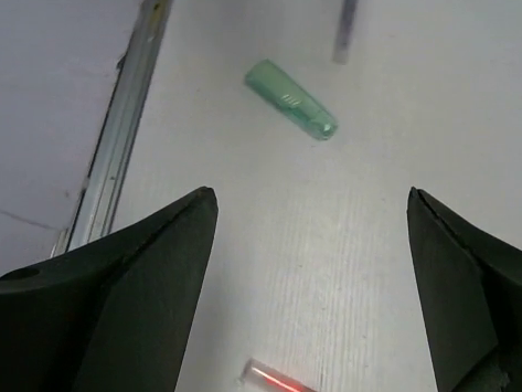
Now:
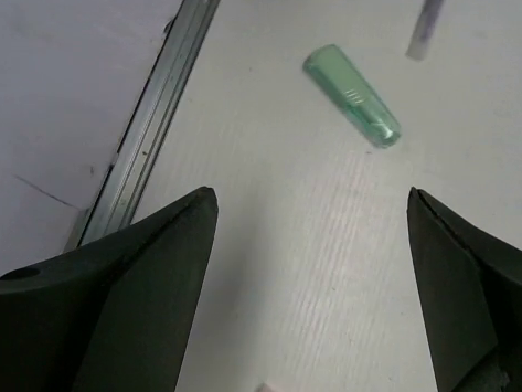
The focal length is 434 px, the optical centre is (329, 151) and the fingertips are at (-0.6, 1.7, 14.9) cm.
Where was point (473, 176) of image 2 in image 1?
[407, 154]
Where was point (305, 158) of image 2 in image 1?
[257, 158]
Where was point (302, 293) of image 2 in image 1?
[274, 273]
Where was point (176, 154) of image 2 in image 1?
[141, 172]
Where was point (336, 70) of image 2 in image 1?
[272, 80]
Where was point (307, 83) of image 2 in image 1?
[249, 94]
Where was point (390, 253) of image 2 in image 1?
[345, 227]
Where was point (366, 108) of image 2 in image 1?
[304, 108]
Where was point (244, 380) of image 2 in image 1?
[232, 357]
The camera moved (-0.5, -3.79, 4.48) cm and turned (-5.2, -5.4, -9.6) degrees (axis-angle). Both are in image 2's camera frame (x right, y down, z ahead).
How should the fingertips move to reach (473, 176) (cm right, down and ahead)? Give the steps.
In image 1: (407, 154)
Lens distortion: small
Corrected for the turn = (407, 154) rotated by (5.2, 5.4, 9.6) degrees = (452, 131)
Parallax in y = 131 - 176 = -45 px
Pixels from centre = 131 - 151 = -20 px
Depth = (focal length · move down - pixels from centre · move ahead) / parallax = (434 · (-3.79) - (-20) · 4.48) / (-45) = (-1644.86 - (-89.6)) / (-45) = -1555.26 / (-45) = 34.6 cm
Right of the camera = (x - centre x) · depth / focal length = (473 - 329) · 34.6 / 434 = 11.5 cm
Down from the camera = (y - centre y) · depth / focal length = (176 - 151) · 34.6 / 434 = 2.0 cm
Offset = (right, down, depth) - fingertips = (11.5, 2.0, 34.6) - (-0.6, 1.7, 14.9) = (12.1, 0.3, 19.7) cm
If I closed now, would that point be between the fingertips? no
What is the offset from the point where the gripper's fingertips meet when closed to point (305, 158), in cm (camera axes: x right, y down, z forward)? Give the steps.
In image 1: (257, 158)
Lens distortion: small
Corrected for the turn = (257, 158) rotated by (5.2, 5.4, 9.6) degrees = (301, 110)
Parallax in y = 110 - 158 = -48 px
Pixels from centre = 110 - 151 = -41 px
Depth = (focal length · move down - pixels from centre · move ahead) / parallax = (434 · (-3.79) - (-41) · 4.48) / (-48) = (-1644.86 - (-183.68)) / (-48) = -1461.18 / (-48) = 30.4 cm
Right of the camera = (x - centre x) · depth / focal length = (305 - 329) · 30.4 / 434 = -1.7 cm
Down from the camera = (y - centre y) · depth / focal length = (158 - 151) · 30.4 / 434 = 0.5 cm
Offset = (right, down, depth) - fingertips = (-1.7, 0.5, 30.4) - (-0.6, 1.7, 14.9) = (-1.1, -1.2, 15.5) cm
If I closed now, would that point be between the fingertips? no
